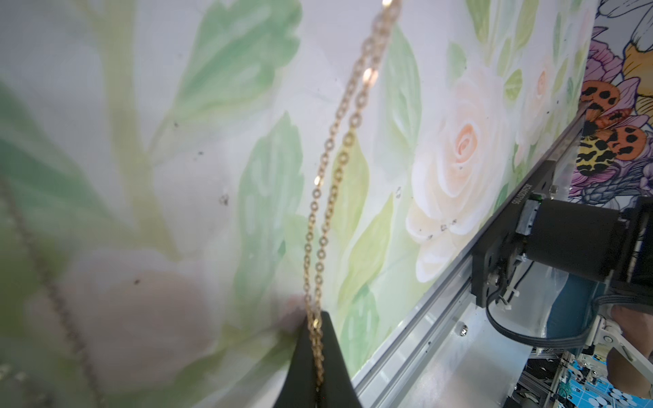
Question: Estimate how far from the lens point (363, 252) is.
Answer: 0.110 meters

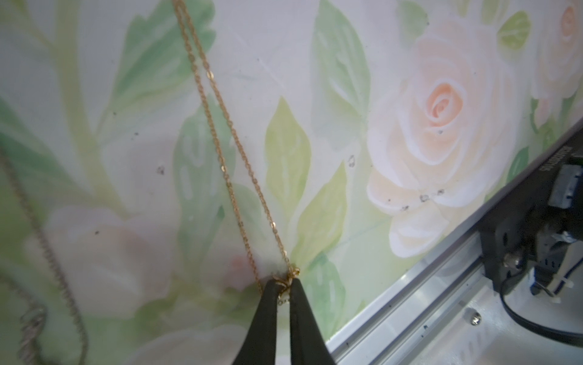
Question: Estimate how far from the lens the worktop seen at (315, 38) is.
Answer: 0.089 meters

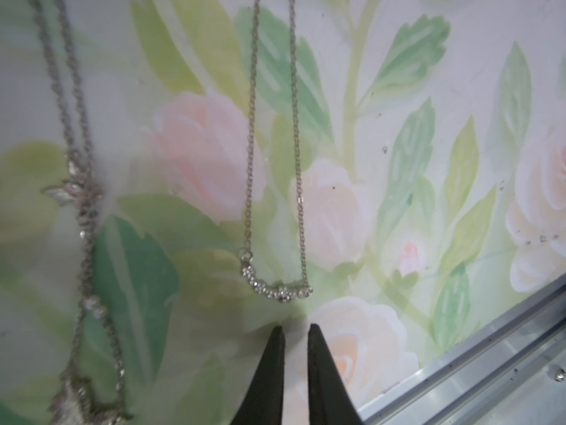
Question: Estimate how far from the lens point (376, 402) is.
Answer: 0.126 meters

